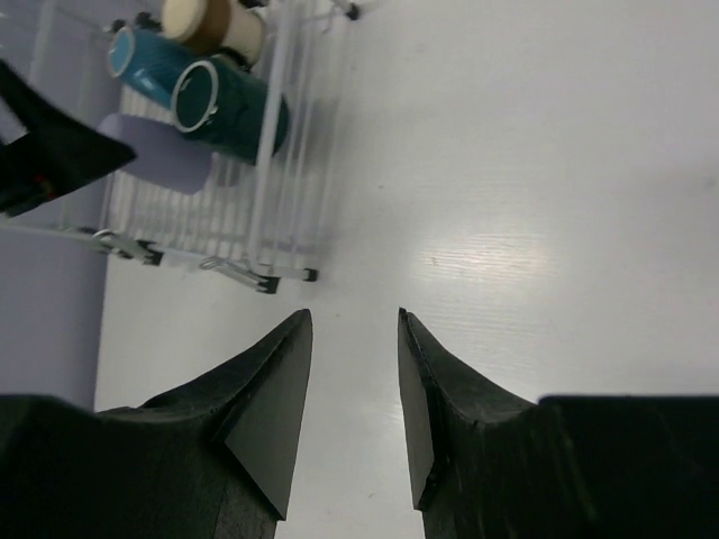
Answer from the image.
Question: If I widen the canvas only on the side where the teal mug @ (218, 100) lies relative to the gripper, do I extend the right or left edge?
1. left
2. right
Answer: 1

Question: If the gripper sweeps from the far left of the camera view to the far right, does it pass the teal mug after or before passing its current position?
1. after
2. before
Answer: 2

Question: Turning the picture 90 degrees clockwise into portrait, which half would hold the tan cup, the bottom or top?
1. top
2. bottom
Answer: 1

Question: Would pushing the tan cup toward the gripper mean moving it rightward in the camera's view?
1. yes
2. no
Answer: 1

